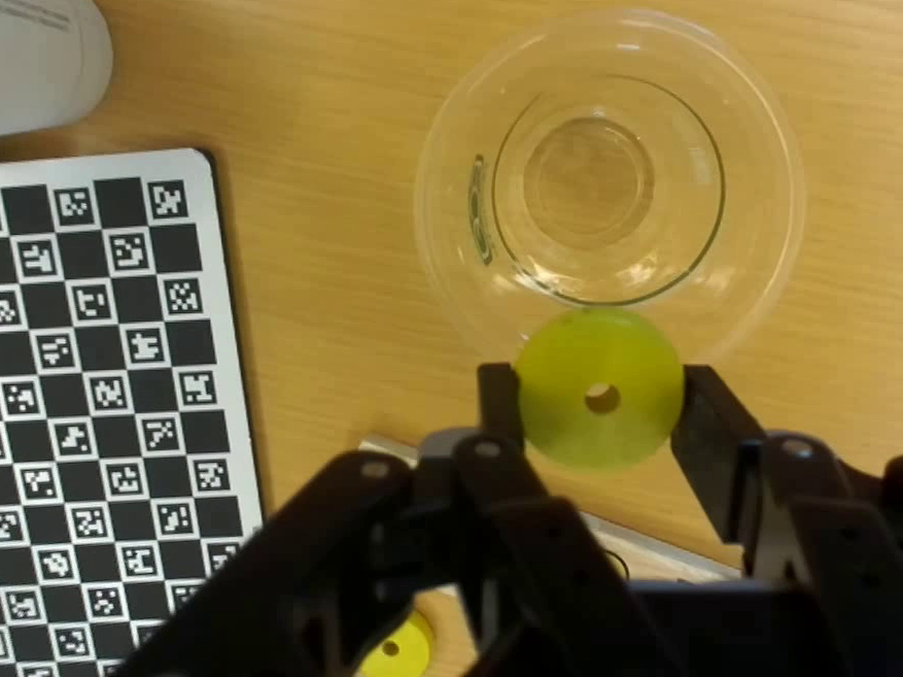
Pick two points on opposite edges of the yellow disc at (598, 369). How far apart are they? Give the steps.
Real size: about 3.5 cm
Edges: (589, 309), (614, 468)
Apparent size = sqrt((614 - 589)^2 + (468 - 309)^2) = 161 px
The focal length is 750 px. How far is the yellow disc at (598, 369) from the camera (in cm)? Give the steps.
Distance = focal length * real size / apparent size = 750 * 3.5 / 161 = 16.3 cm
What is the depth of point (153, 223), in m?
0.31
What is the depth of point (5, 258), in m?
0.32
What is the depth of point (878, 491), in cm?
12.2
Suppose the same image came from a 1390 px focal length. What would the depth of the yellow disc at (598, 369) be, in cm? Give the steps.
Distance = focal length * real size / apparent size = 1390 * 3.5 / 161 = 30.2 cm
